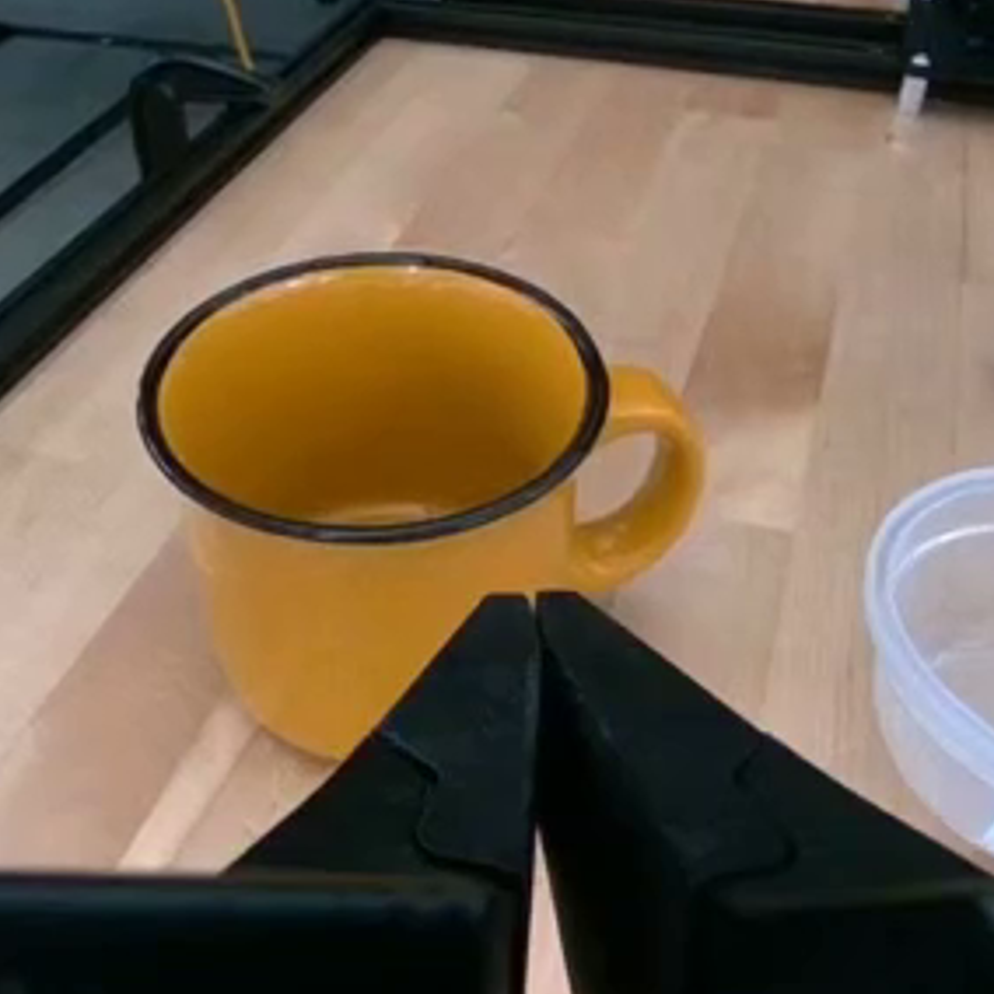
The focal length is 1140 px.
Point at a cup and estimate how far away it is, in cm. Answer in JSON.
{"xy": [386, 400], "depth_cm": 32.4}
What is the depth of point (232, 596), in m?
0.27
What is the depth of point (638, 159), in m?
0.56
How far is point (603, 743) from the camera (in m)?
0.07
